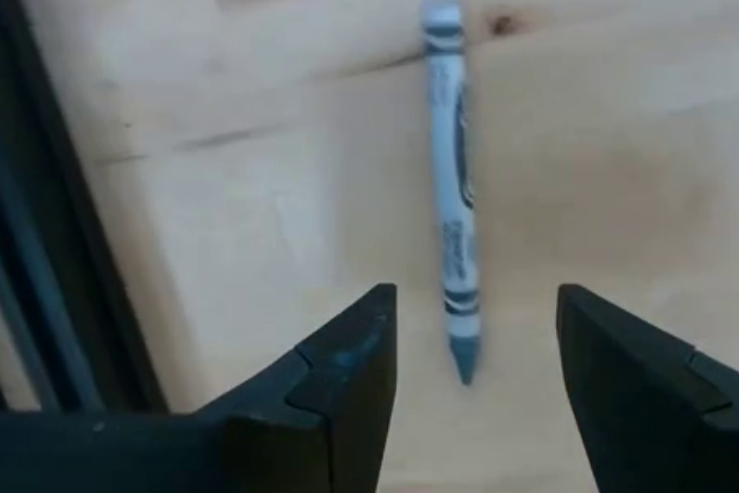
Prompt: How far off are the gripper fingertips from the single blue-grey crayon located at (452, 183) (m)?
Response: 0.029

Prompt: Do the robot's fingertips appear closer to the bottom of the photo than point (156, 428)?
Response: no

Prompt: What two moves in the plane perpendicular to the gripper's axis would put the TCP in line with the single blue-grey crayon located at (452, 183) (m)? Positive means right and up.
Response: (-0.006, 0.023)

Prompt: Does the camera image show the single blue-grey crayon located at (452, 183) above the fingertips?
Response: yes

